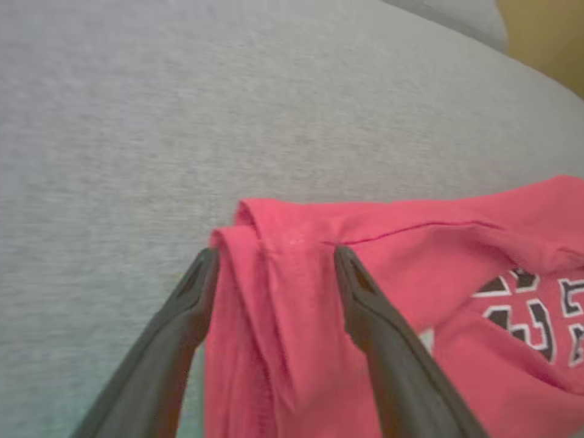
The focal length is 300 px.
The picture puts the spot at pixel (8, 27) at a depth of 133mm.
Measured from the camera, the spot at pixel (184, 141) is 141mm away.
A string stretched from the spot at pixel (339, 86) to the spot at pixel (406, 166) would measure 69mm.
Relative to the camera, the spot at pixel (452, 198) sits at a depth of 200mm.
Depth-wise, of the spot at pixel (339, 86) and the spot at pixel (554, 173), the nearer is the spot at pixel (339, 86).
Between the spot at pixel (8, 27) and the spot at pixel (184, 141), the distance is 103mm.
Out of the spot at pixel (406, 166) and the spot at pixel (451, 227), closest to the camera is the spot at pixel (451, 227).
